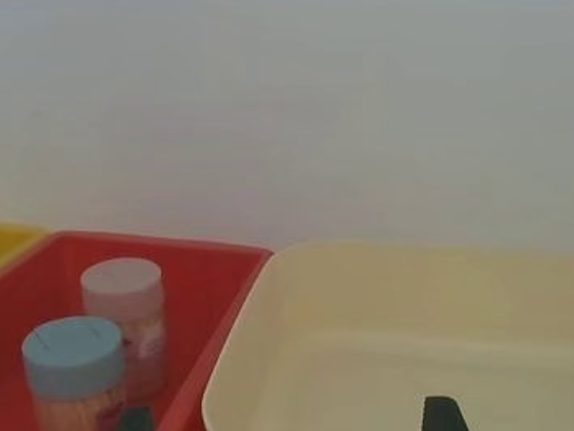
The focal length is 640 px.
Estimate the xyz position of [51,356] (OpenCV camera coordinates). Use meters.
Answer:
(-0.114, 0.069, 0.302)

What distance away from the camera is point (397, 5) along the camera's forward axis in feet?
1.539

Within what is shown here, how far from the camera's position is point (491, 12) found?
45.9 centimetres

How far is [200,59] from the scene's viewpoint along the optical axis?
509 mm

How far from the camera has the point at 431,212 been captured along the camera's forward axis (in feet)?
1.679

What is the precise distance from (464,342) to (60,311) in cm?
30.7

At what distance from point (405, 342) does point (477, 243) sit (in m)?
0.102

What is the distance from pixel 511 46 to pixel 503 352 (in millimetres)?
216

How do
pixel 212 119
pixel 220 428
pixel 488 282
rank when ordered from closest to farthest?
pixel 220 428
pixel 488 282
pixel 212 119

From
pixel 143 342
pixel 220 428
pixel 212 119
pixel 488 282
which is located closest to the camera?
pixel 220 428

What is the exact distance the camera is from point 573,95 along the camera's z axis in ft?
1.530

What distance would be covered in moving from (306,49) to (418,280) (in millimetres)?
190

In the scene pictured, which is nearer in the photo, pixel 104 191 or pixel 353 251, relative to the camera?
pixel 353 251

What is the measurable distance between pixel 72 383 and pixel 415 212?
30.8cm

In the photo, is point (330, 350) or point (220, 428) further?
point (330, 350)

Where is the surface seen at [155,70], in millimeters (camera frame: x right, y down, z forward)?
(-105, -114, 519)

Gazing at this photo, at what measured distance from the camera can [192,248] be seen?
1.539 feet

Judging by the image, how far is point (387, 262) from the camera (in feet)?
1.534

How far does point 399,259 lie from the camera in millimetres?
466

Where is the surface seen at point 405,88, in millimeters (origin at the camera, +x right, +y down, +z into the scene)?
(87, -92, 486)

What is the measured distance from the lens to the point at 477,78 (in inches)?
18.67

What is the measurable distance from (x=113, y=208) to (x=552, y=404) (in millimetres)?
382

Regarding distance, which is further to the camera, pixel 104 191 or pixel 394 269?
pixel 104 191
